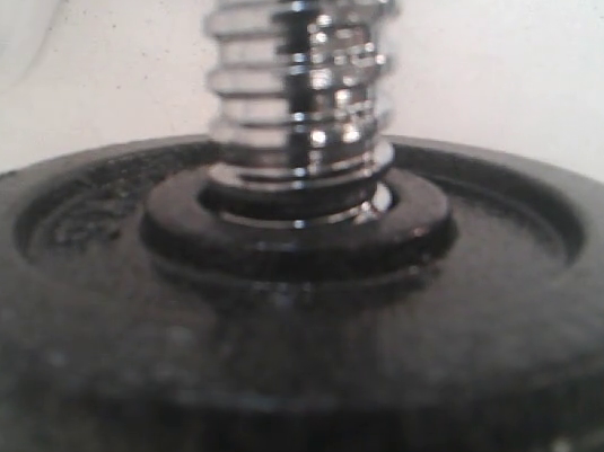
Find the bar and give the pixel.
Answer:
[295,81]

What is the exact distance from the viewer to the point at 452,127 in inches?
7.14

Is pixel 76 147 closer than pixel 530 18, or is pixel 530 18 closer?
pixel 76 147

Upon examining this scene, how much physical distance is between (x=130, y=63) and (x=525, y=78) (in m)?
0.127

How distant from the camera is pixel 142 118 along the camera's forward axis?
0.520ft

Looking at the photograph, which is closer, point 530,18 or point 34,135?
point 34,135

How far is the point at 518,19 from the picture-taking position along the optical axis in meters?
0.184

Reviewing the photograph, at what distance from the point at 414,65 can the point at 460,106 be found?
0.79 inches

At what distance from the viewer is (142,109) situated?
158 millimetres

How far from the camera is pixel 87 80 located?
0.155 m

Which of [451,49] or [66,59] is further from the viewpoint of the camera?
[451,49]

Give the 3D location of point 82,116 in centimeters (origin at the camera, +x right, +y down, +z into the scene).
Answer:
(-6.2, -3.1, 15.6)

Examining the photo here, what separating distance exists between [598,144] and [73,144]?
0.170m

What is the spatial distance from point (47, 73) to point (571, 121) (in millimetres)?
167

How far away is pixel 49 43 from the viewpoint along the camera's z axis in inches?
5.97

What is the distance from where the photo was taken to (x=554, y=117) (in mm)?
189

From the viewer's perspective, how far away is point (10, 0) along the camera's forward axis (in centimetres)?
14.8

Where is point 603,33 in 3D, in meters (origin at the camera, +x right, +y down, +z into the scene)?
(0.103, -0.066, 0.191)
